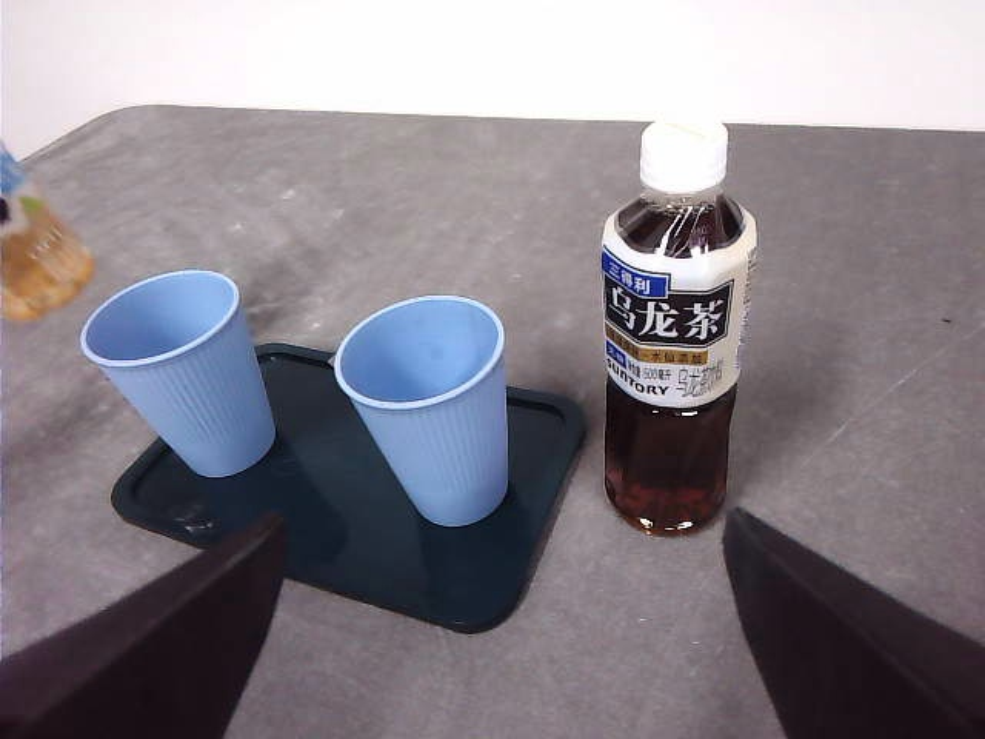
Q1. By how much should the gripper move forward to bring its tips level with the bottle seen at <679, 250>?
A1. 5.9 inches ahead.

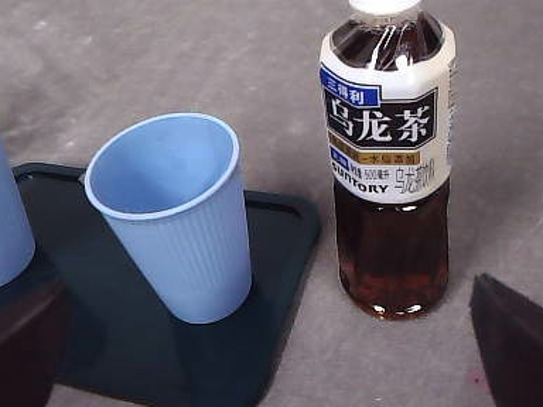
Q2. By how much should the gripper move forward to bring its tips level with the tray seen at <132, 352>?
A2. 8.0 inches ahead.

